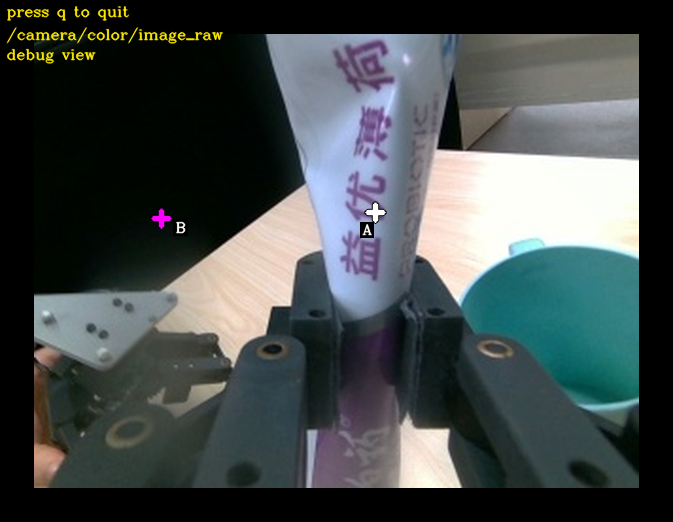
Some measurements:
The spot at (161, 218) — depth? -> 117.6 centimetres.
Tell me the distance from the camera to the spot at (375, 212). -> 7.1 centimetres.
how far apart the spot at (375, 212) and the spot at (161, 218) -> 122.5 centimetres.
